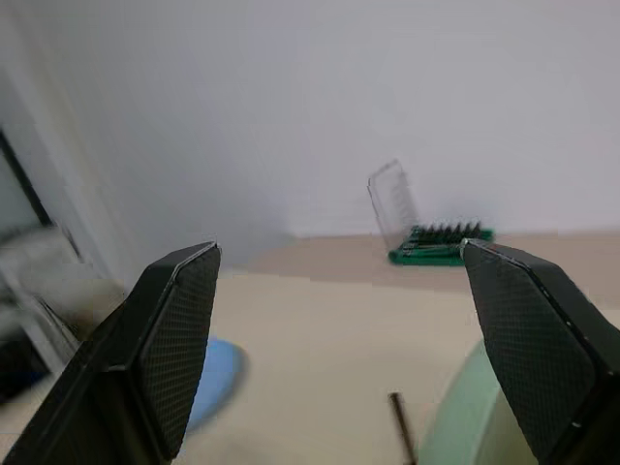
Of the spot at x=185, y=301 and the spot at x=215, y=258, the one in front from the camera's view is the spot at x=185, y=301.
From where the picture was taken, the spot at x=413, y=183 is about 74.3 cm away.
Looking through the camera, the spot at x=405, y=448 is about 27.3 cm away.
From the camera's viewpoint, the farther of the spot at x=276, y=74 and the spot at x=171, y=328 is the spot at x=276, y=74.
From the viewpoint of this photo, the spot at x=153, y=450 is 6.4 cm away.
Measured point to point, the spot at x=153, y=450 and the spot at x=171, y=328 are 2.0 cm apart.
